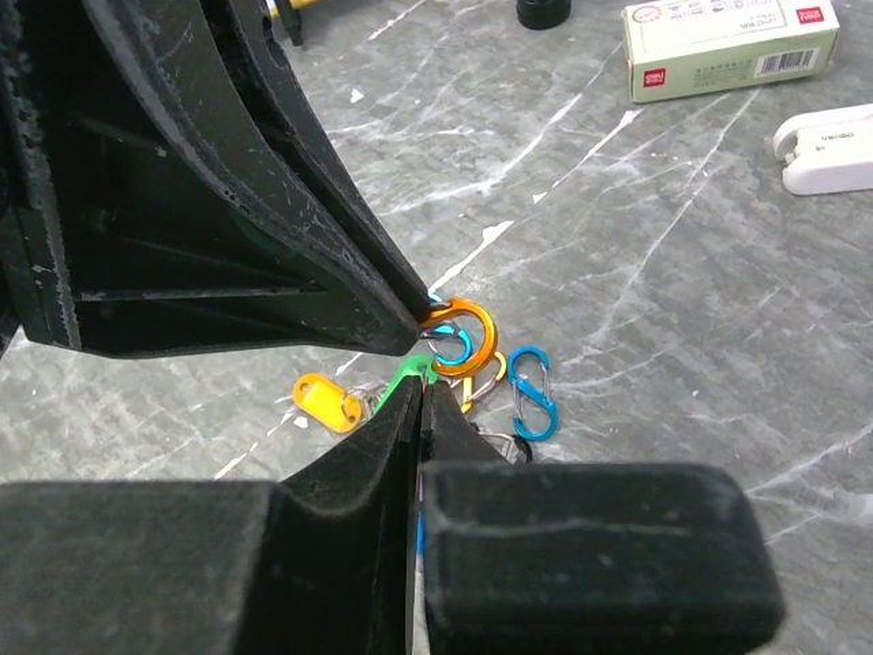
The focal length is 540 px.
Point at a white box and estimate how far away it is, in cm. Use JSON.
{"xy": [730, 48], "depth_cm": 31.4}
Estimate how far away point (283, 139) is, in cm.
10.6
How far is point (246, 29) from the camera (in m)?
0.10
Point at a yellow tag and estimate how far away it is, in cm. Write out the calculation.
Location: (325, 403)
Edge pixels: (316, 420), (339, 385)
Size in the image = sqrt((339 - 316)^2 + (420 - 385)^2) = 42 px
True size ≈ 2.3 cm
Distance = focal length * true size / size in the image = 540 * 2.3 / 42 = 29.6 cm
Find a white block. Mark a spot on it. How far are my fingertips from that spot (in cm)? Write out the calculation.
Where the fingertips would meet: pixel (435, 384), depth ≈ 14.9 cm
White block: pixel (825, 148), depth ≈ 28.0 cm
Forward = object depth - fingertip depth = 28.0 - 14.9 = 13.1 cm
Right of the fingertips ≈ 20.3 cm
Down from the fingertips ≈ -10.9 cm
Total distance = sqrt(forward^2 + right^2 + down^2) = sqrt(13.1^2 + 20.3^2 + (-10.9)^2) = 26.5 cm
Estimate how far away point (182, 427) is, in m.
0.33
